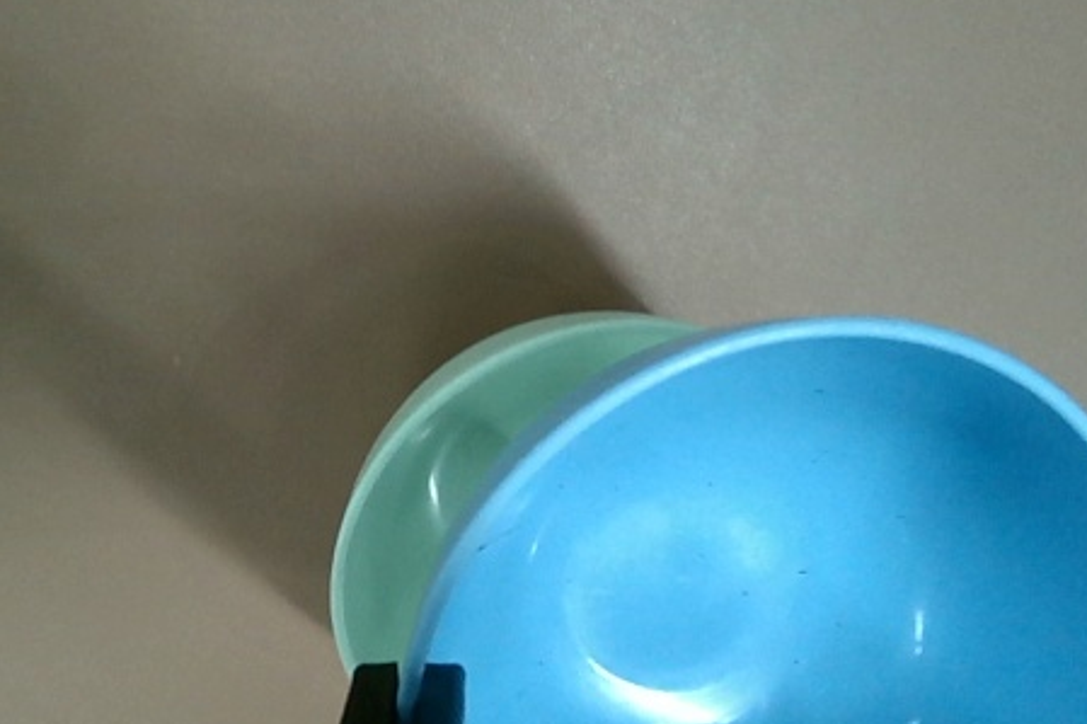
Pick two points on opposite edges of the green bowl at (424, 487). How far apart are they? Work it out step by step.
True size: about 10.5 cm
Edge pixels: (332, 614), (595, 314)
Size in the image = sqrt((595 - 332)^2 + (614 - 314)^2) = 399 px
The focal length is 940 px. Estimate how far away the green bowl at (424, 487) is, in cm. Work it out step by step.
Depth = focal length * true size / size in the image = 940 * 10.5 / 399 = 24.7 cm
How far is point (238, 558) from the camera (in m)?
0.275
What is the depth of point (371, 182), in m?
0.244
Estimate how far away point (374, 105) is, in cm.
23.7
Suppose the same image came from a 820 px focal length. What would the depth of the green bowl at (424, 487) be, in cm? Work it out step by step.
Depth = focal length * true size / size in the image = 820 * 10.5 / 399 = 21.6 cm
